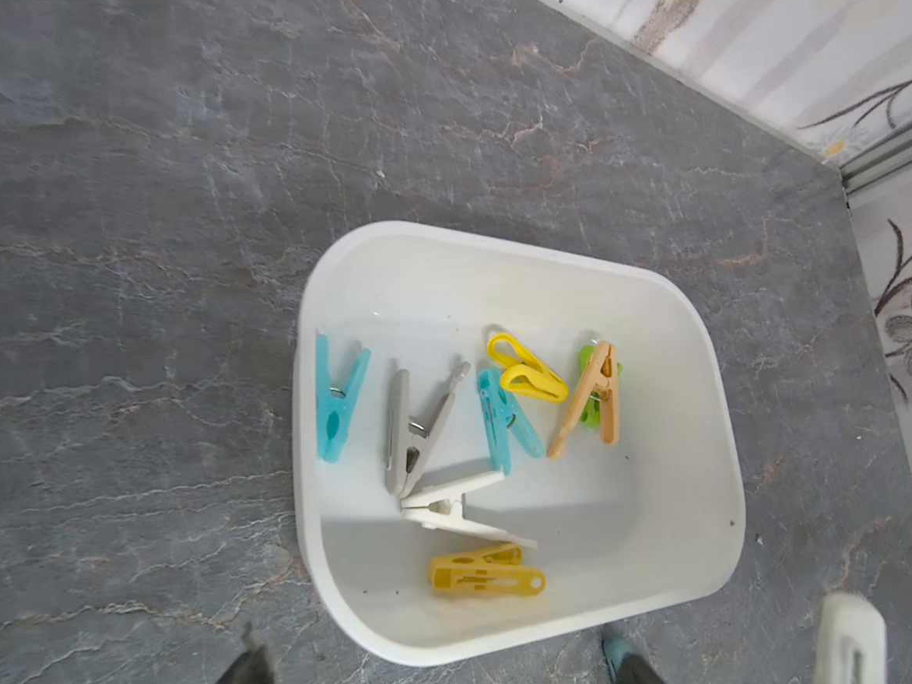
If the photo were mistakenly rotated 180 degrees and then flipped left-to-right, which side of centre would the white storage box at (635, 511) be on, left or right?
right
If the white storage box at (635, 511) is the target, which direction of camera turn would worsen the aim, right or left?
left
